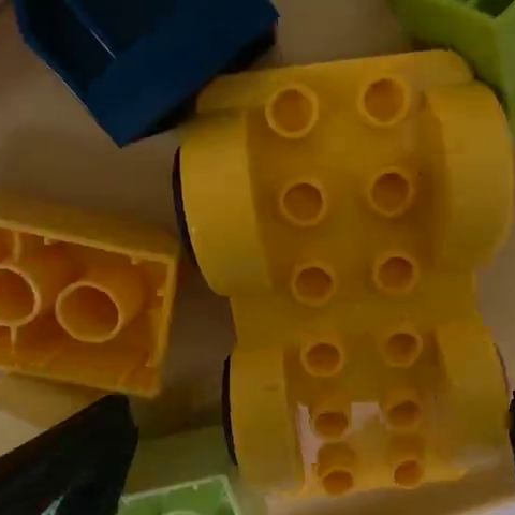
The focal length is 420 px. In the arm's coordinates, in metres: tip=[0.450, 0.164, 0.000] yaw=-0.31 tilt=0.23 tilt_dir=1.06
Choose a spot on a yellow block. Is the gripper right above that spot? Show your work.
Yellow block: at (63, 294)
Spot straight below the gripper: (322, 413)
Gap right in the picture ≈ -0.052 m
Gap up in the picture ≈ 0.030 m
Picture right, in the arm's axes = (cos(yaw), sin(yaw)) = (cos(-0.31), sin(-0.31)) = (0.952, -0.305)
Picture up, in the arm's axes = (-sin(yaw), cos(yaw)) = (0.305, 0.952)
Move = gap right × picture right + gap up × picture up = -0.052 × (0.952, -0.305) + 0.030 × (0.305, 0.952) = (-0.040, 0.044) m
Goal = tip + move = (0.450, 0.164) + (-0.040, 0.044) = (0.410, 0.208) m
Distance to move = √((-0.040)² + 0.044²) = 0.059 m
Lined up (within 0.02 m)? 0.059 ≥ 0.02, so no
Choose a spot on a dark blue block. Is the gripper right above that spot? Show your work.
Dark blue block: at (145, 53)
Spot straight below the gripper: (322, 413)
Gap right in the picture ≈ -0.028 m
Gap up in the picture ≈ 0.072 m
Picture right, in the arm's axes = (cos(yaw), sin(yaw)) = (cos(-0.31), sin(-0.31)) = (0.952, -0.305)
Picture up, in the arm's axes = (-sin(yaw), cos(yaw)) = (0.305, 0.952)
Move = gap right × picture right + gap up × picture up = -0.028 × (0.952, -0.305) + 0.072 × (0.305, 0.952) = (-0.005, 0.077) m
Goal = tip + move = (0.450, 0.164) + (-0.005, 0.077) = (0.445, 0.241) m
Distance to move = √((-0.005)² + 0.077²) = 0.077 m
Lined up (within 0.02 m)? 0.077 ≥ 0.02, so no
